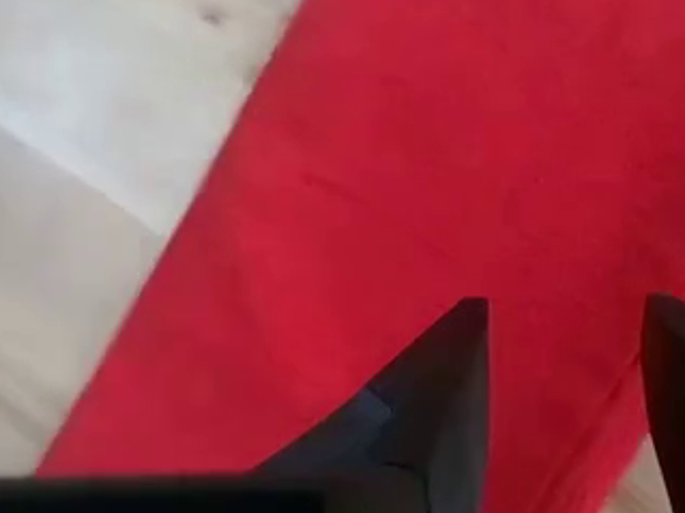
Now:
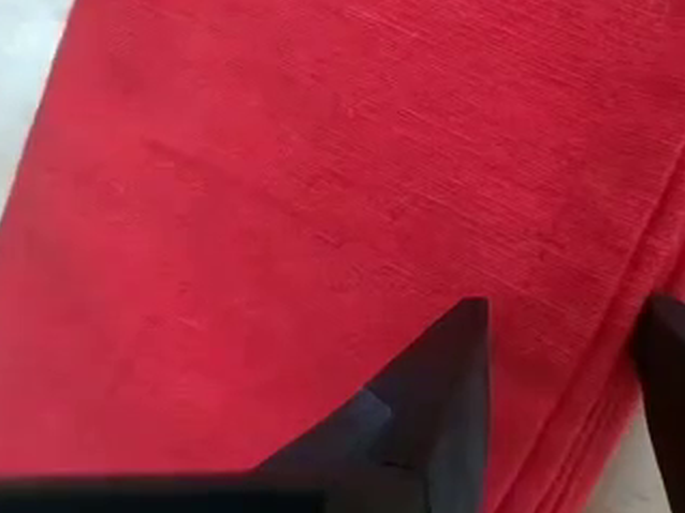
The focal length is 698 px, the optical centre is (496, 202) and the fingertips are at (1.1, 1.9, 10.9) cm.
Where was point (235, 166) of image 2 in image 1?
[379, 200]
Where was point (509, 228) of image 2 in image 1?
[589, 261]
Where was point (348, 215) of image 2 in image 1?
[466, 245]
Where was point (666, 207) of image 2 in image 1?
out of view
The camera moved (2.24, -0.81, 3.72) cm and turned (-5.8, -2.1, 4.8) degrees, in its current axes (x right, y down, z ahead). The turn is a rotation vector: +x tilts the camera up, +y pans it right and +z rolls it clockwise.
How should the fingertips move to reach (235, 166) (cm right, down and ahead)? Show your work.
Same point in image 1: (379, 200)
Lens distortion: small
Corrected for the turn = (379, 200) rotated by (5.8, 2.1, -4.8) degrees = (402, 138)
Parallax in x = 402 - 235 = 167 px
Pixels from centre = 402 - 496 = -94 px
Depth = (focal length * move right - pixels from centre * move ahead) / parallax = (698 * 2.24 - (-94) * 3.72) / 167 = (1563.52 - (-349.68)) / 167 = 1913.2 / 167 = 11.5 cm
Right of the camera = (x - centre x) * depth / focal length = (235 - 496) * 11.5 / 698 = -4.3 cm
Down from the camera = (y - centre y) * depth / focal length = (166 - 202) * 11.5 / 698 = -0.6 cm
From the fingertips = (right, down, depth) - fingertips = (-4.3, -0.6, 11.5) - (1.1, 1.9, 10.9) = (-5.4, -2.5, 0.6) cm
If I closed now, would that point be between the fingertips? no
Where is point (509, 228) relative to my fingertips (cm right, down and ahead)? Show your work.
Same point in image 1: (589, 261)
Lens distortion: small
Corrected for the turn = (589, 261) rotated by (5.8, 2.1, -4.8) degrees = (617, 181)
Parallax in x = 617 - 509 = 108 px
Pixels from centre = 617 - 496 = 121 px
Depth = (focal length * move right - pixels from centre * move ahead) / parallax = (698 * 2.24 - 121 * 3.72) / 108 = (1563.52 - 450.12) / 108 = 1113.4 / 108 = 10.3 cm
Right of the camera = (x - centre x) * depth / focal length = (509 - 496) * 10.3 / 698 = 0.2 cm
Down from the camera = (y - centre y) * depth / focal length = (228 - 202) * 10.3 / 698 = 0.4 cm
From the fingertips = (right, down, depth) - fingertips = (0.2, 0.4, 10.3) - (1.1, 1.9, 10.9) = (-0.9, -1.5, -0.6) cm
If I closed now, would that point be between the fingertips? maybe
